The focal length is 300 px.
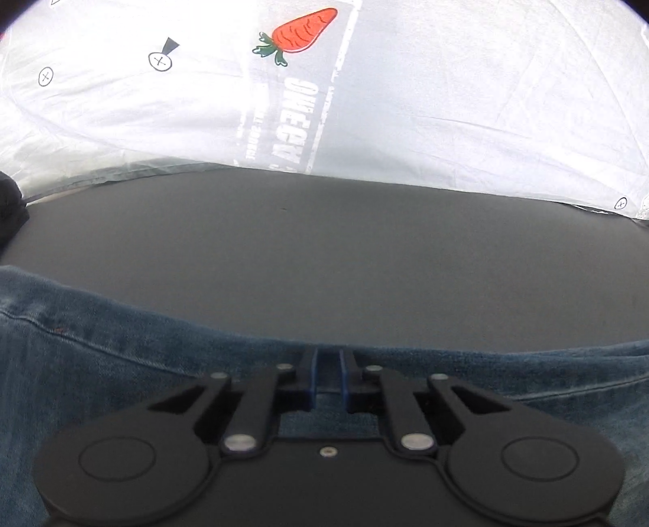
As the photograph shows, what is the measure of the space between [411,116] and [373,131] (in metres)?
0.04

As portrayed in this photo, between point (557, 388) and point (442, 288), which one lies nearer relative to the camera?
point (557, 388)

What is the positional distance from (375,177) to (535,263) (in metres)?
0.19

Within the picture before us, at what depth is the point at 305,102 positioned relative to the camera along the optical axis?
242 millimetres

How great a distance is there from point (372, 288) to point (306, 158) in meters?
0.17

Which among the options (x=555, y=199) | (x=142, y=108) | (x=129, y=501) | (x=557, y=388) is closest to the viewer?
(x=129, y=501)

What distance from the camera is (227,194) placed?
29.9 centimetres

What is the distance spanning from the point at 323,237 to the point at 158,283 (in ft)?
0.47

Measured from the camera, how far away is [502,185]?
306 millimetres

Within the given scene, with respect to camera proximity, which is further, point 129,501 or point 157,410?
point 157,410

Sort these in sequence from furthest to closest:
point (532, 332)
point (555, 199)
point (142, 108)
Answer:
point (555, 199), point (142, 108), point (532, 332)

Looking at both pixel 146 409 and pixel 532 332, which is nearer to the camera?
pixel 146 409

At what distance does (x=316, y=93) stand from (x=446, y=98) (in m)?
0.12

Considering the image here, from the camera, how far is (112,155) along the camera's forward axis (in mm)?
307

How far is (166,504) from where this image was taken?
3.5 cm

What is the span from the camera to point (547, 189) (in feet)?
0.97

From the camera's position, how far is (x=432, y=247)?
25.5 cm

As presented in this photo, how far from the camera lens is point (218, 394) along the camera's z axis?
7.7 centimetres

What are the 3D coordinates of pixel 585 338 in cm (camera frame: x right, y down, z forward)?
(22.3, 5.1, 19.4)

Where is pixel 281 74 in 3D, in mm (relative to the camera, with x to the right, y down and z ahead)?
(-43, -178, 215)

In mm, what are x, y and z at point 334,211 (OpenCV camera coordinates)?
(2, -65, 282)

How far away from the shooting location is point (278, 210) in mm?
281

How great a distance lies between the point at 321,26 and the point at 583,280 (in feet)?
1.13
